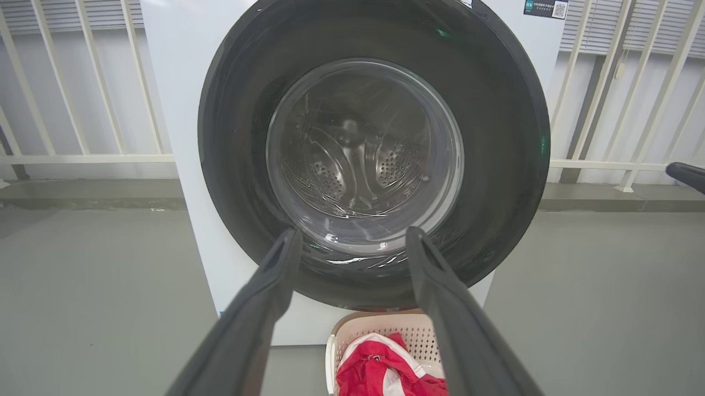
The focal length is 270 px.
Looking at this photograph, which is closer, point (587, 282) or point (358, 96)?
point (358, 96)

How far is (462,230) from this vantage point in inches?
18.14

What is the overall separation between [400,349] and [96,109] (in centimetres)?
172.0

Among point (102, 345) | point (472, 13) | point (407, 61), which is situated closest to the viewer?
point (472, 13)

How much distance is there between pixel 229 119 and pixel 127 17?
118.8cm

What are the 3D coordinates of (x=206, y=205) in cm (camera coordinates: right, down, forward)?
(-26.9, -1.4, 48.4)

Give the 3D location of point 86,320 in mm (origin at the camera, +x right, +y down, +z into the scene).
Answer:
(-782, 315, 742)

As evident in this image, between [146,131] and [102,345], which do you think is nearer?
[102,345]

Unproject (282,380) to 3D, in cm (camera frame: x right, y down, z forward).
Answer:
(-16.4, 38.4, 60.7)

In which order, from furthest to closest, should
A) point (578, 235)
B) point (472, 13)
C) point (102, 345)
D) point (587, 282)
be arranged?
point (578, 235)
point (587, 282)
point (102, 345)
point (472, 13)

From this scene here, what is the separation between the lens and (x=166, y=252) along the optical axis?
3.419 ft

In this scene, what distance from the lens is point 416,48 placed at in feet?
1.175

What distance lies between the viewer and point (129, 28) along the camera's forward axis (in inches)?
41.51

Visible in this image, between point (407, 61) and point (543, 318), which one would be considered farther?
point (543, 318)

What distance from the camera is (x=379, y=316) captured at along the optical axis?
0.601 meters

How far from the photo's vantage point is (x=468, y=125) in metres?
0.398

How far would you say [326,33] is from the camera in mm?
351

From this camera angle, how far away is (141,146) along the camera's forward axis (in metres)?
1.347

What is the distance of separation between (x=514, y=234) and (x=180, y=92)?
552 millimetres

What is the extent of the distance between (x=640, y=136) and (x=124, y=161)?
2767 mm

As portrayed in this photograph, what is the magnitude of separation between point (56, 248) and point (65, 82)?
78.8cm

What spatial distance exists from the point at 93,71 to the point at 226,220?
138.2cm

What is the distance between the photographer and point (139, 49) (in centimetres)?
112.6
